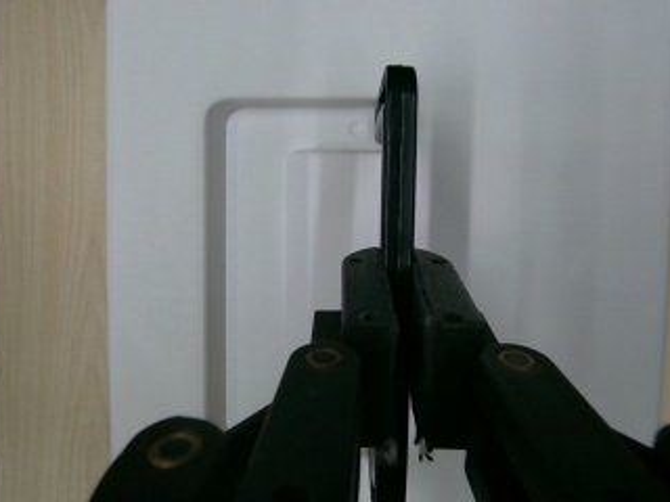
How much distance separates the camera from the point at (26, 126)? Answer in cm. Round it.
about 31 centimeters

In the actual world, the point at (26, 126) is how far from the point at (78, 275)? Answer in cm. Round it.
about 11 centimeters

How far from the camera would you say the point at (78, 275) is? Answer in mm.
about 307 millimeters

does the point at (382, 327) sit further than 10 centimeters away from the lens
no

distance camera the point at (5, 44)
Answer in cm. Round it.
about 31 centimeters

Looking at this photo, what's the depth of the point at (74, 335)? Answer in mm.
about 308 millimeters

